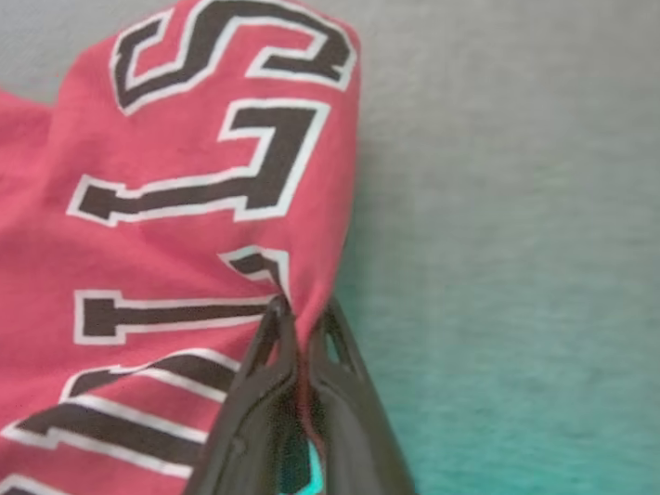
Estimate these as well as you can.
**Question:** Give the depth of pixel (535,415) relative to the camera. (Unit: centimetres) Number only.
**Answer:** 10.0

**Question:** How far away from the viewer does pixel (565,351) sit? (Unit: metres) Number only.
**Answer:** 0.106

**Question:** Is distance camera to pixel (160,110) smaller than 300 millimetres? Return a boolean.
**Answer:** true

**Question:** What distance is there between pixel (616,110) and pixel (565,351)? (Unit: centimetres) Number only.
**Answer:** 7.6

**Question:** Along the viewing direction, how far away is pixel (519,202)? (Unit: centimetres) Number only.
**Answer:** 12.6

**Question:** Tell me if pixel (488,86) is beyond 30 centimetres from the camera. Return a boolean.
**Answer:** false

